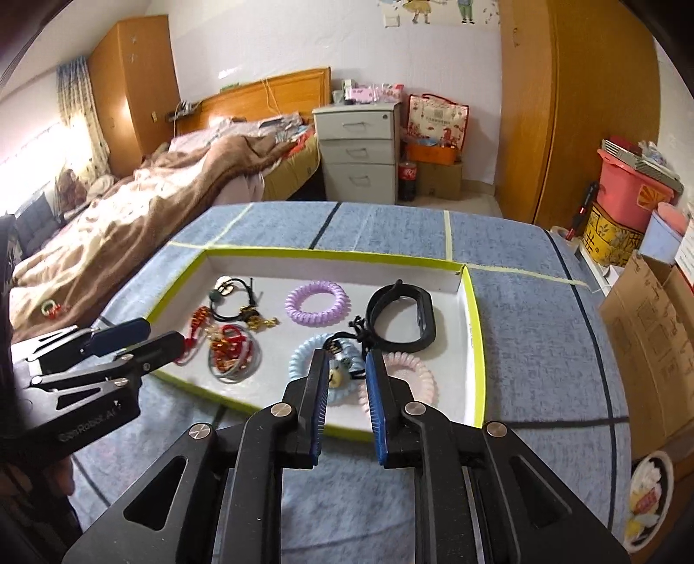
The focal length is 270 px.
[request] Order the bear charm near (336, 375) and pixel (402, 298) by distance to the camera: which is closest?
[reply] The bear charm near (336, 375)
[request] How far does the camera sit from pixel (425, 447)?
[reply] 6.0 centimeters
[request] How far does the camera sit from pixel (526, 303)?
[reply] 21.4 centimeters
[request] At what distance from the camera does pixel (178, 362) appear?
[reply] 19.9 centimeters
